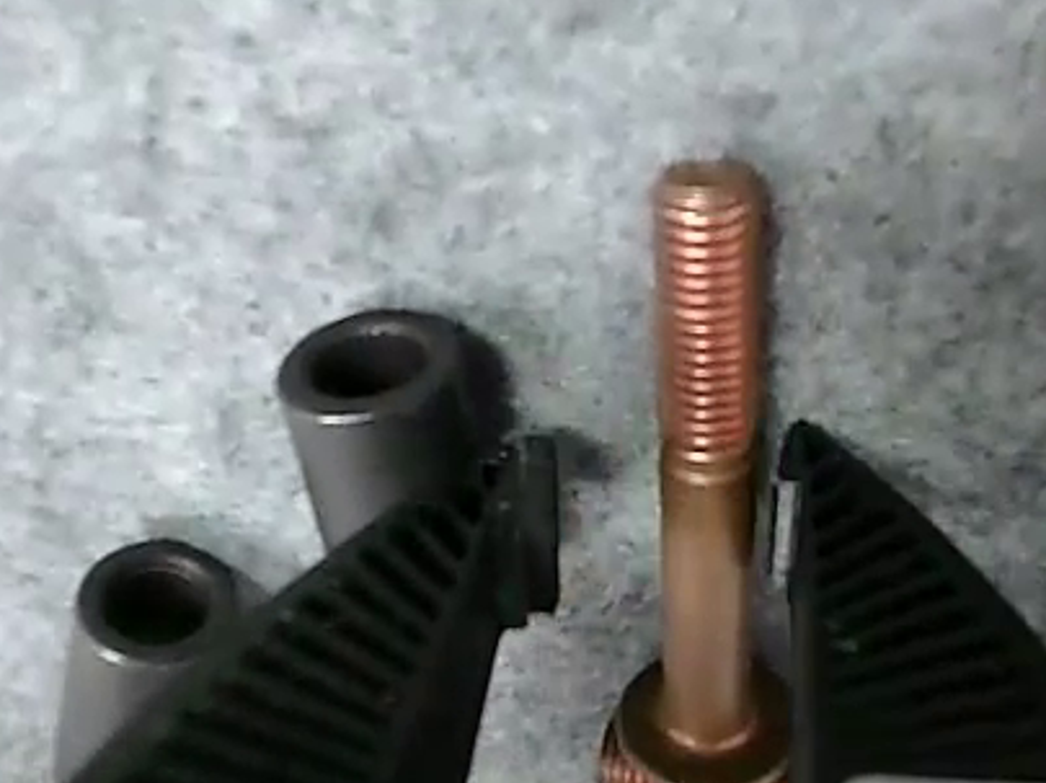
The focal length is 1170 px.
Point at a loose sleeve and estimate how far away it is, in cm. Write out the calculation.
Pixel: (378, 412)
Edges: (294, 453), (499, 354)
Size in the image = √((499 - 294)² + (453 - 354)²) = 228 px
Actual size ≈ 2.3 cm
Depth = focal length · actual size / size in the image = 1170 · 2.3 / 228 = 11.8 cm
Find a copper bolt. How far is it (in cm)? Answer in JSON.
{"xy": [706, 425], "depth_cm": 11.6}
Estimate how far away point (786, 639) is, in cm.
14.0
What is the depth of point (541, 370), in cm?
12.1
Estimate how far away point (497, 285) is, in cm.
11.6
